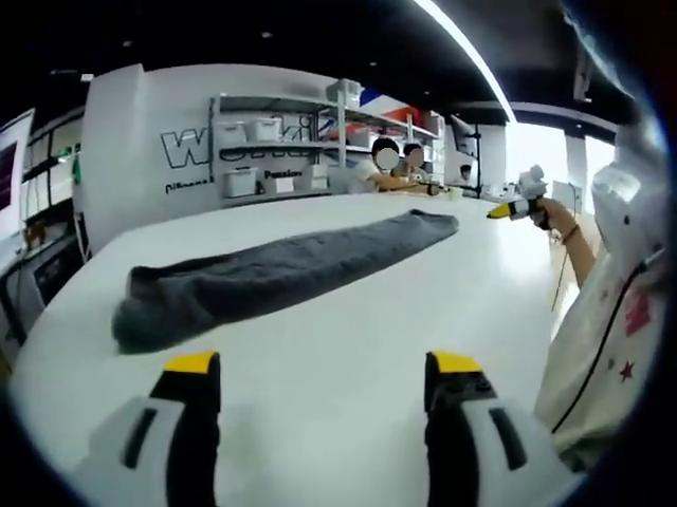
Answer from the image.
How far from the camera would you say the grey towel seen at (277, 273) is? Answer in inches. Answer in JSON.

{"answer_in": 10.3}

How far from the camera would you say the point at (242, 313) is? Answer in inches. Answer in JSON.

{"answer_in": 8.3}

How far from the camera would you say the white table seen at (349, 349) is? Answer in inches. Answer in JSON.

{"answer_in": 6.9}

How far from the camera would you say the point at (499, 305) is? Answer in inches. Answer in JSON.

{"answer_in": 8.2}

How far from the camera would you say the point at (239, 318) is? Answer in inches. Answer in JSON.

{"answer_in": 8.2}

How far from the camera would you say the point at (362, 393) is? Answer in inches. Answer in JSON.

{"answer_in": 5.1}

